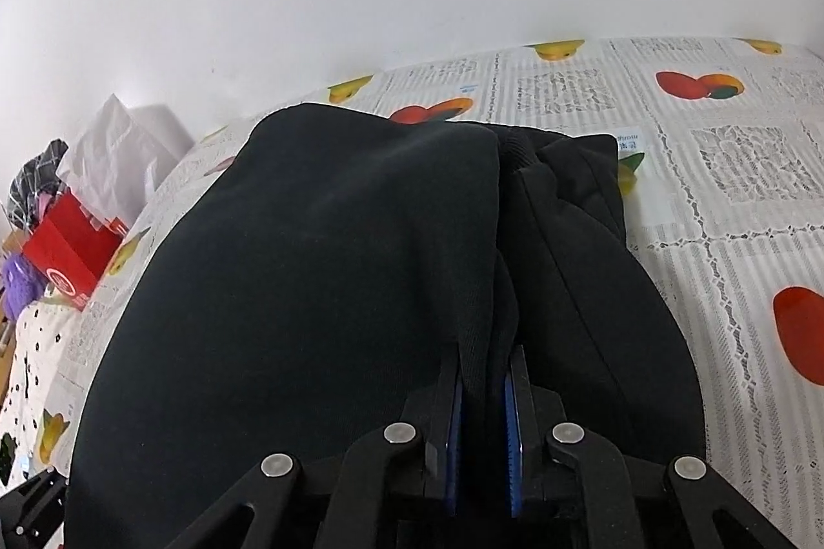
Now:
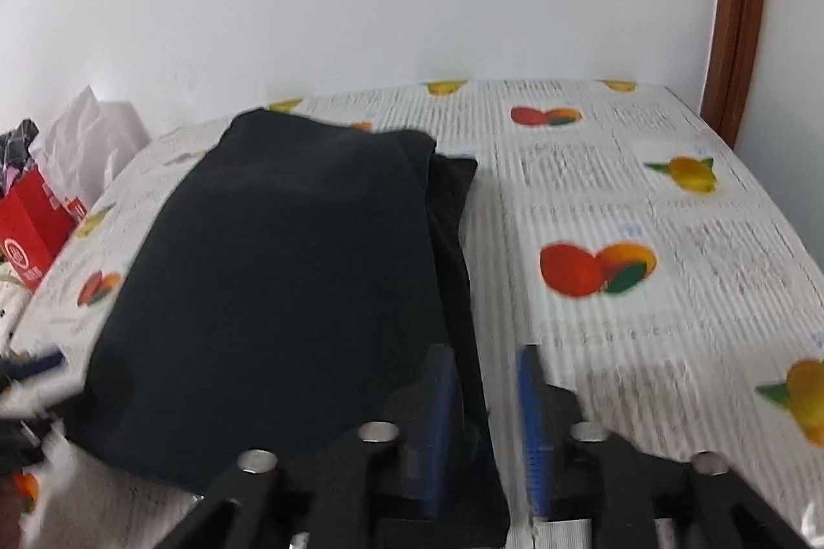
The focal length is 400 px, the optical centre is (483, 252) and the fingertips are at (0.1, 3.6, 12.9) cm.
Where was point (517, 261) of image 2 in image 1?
[746, 325]
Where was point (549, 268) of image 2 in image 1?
[790, 337]
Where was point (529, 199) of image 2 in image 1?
[732, 213]
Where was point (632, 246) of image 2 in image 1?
out of view
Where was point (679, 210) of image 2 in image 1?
out of view
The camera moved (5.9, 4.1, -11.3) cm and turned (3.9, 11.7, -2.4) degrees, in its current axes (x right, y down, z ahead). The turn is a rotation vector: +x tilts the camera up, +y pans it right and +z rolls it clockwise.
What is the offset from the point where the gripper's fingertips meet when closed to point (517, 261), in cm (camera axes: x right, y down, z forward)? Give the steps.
In image 1: (746, 325)
Lens distortion: too large to triangulate
Depth by eye ≈ 27.6 cm
Right of the camera = (x - centre x) · depth / focal length = (517 - 483) · 27.6 / 400 = 2.3 cm
Down from the camera = (y - centre y) · depth / focal length = (261 - 252) · 27.6 / 400 = 0.6 cm
From the fingertips = (right, down, depth) - fingertips = (2.3, 0.6, 27.6) - (0.1, 3.6, 12.9) = (2.2, -3.0, 14.7) cm
Is that point where the fingertips would close? no
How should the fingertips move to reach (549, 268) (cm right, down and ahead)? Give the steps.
In image 1: (790, 337)
Lens distortion: too large to triangulate
Depth by eye ≈ 27.0 cm
Right of the camera = (x - centre x) · depth / focal length = (549 - 483) · 27.0 / 400 = 4.5 cm
Down from the camera = (y - centre y) · depth / focal length = (268 - 252) · 27.0 / 400 = 1.1 cm
From the fingertips = (right, down, depth) - fingertips = (4.5, 1.1, 27.0) - (0.1, 3.6, 12.9) = (4.4, -2.5, 14.1) cm
Is that point where the fingertips would close? no
